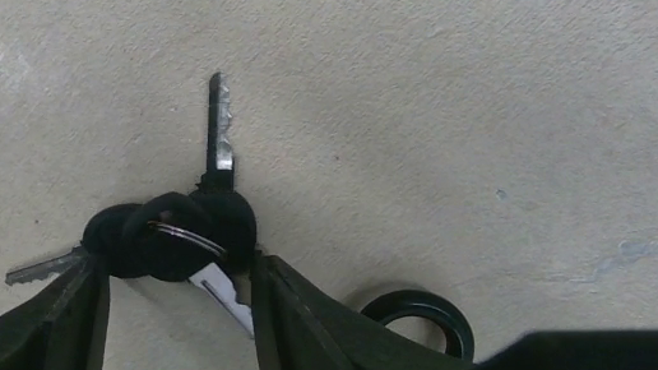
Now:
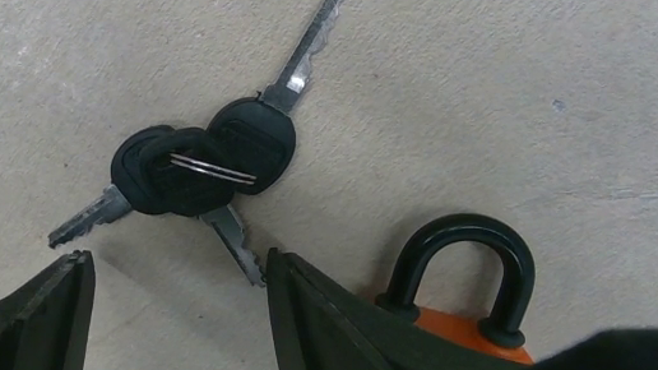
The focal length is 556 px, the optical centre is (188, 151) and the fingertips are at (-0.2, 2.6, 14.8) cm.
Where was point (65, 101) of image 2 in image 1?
[39, 161]
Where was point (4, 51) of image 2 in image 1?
out of view
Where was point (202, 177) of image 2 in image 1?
[178, 243]
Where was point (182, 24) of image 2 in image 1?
[157, 98]
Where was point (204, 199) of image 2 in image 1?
[177, 265]
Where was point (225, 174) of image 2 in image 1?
[200, 240]
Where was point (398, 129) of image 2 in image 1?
[355, 207]
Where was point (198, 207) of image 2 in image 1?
[171, 273]
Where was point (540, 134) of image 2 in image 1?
[483, 219]
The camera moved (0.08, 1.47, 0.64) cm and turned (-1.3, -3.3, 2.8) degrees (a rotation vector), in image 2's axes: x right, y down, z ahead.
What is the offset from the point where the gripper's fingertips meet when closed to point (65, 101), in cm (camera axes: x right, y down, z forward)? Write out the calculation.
Same point in image 1: (39, 161)
Lens distortion: small
Without the rotation = (39, 161) rotated by (1.3, 3.3, -2.8) degrees = (73, 155)
Parallax in y = 155 - 101 = 54 px
Pixels from centre = 155 - 151 = 4 px
Depth = (focal length · move down - pixels from centre · move ahead) / parallax = (556 · 1.47 - 4 · 0.64) / 54 = (817.32 - 2.56) / 54 = 814.76 / 54 = 15.1 cm
Right of the camera = (x - centre x) · depth / focal length = (65 - 188) · 15.1 / 556 = -3.3 cm
Down from the camera = (y - centre y) · depth / focal length = (101 - 151) · 15.1 / 556 = -1.4 cm
From the fingertips = (right, down, depth) - fingertips = (-3.3, -1.4, 15.1) - (-0.2, 2.6, 14.8) = (-3.1, -4.0, 0.3) cm
Is that point where the fingertips would close? no
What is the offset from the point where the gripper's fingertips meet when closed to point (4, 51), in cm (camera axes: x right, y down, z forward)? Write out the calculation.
Same point in image 1: out of view, so can't triangulate
Depth by eye ≈ 14.8 cm
Right of the camera = (x - centre x) · depth / focal length = (4 - 188) · 14.8 / 556 = -4.9 cm
Down from the camera = (y - centre y) · depth / focal length = (51 - 151) · 14.8 / 556 = -2.7 cm
From the fingertips = (right, down, depth) - fingertips = (-4.9, -2.7, 14.8) - (-0.2, 2.6, 14.8) = (-4.7, -5.3, 0.0) cm
Is that point where the fingertips would close? no
